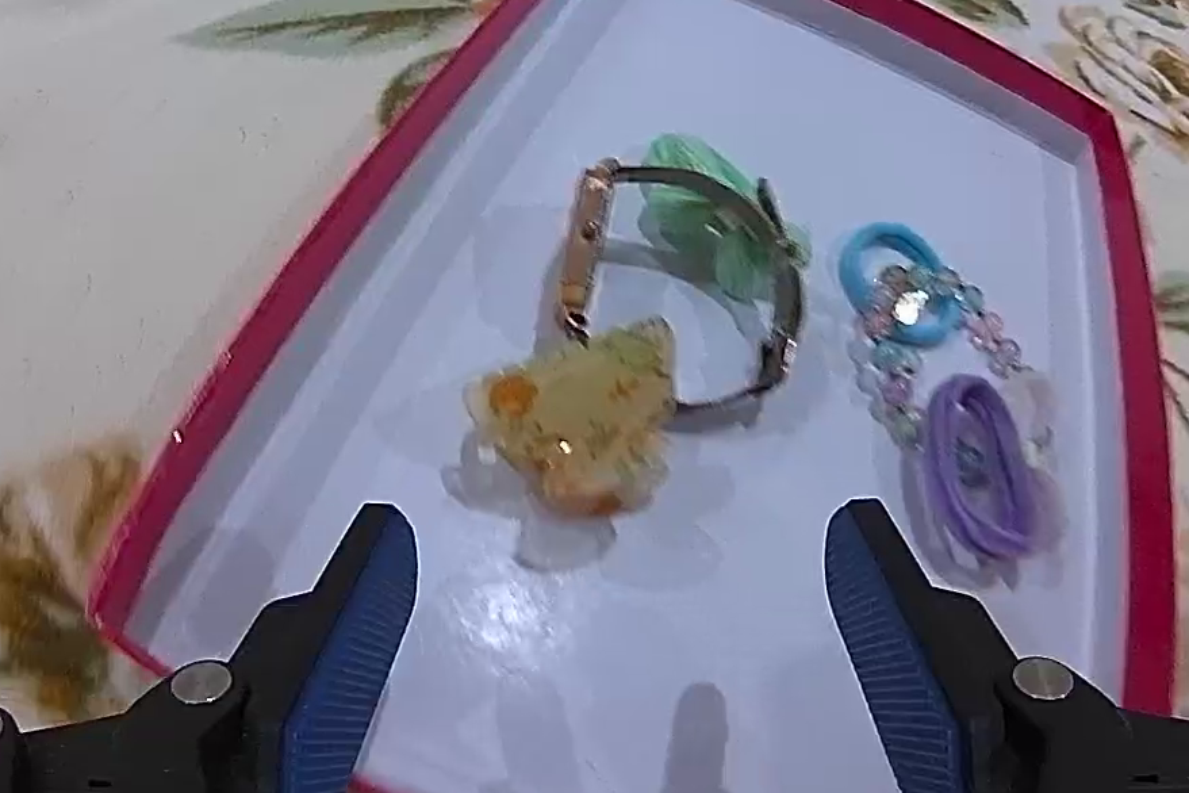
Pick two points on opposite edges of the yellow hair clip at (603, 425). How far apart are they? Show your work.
Physical size ≈ 3.5 cm
Endpoints: (505, 460), (672, 401)
Size in pixels = √((672 − 505)² + (460 − 401)²) = 177 px
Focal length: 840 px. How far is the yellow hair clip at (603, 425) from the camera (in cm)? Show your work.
Depth = focal length × physical size ÷ size in pixels = 840 × 3.5 ÷ 177 = 16.6 cm
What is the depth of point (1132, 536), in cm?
18.6
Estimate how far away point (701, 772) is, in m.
0.149
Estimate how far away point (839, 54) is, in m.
0.296
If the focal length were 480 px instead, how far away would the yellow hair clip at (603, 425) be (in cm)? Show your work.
Depth = focal length × physical size ÷ size in pixels = 480 × 3.5 ÷ 177 = 9.5 cm
